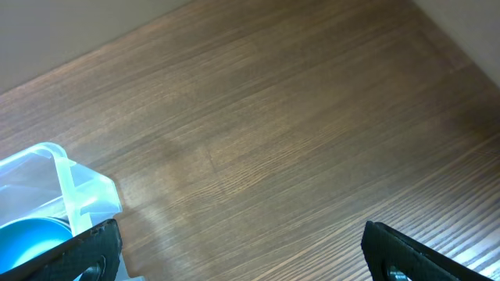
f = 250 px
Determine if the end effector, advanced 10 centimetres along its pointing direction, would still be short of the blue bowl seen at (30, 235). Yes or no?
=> Yes
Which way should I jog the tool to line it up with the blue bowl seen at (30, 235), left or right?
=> I'd say left.
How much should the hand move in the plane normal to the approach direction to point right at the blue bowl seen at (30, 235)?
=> It's 30.4 centimetres to the left and 19.5 centimetres down.
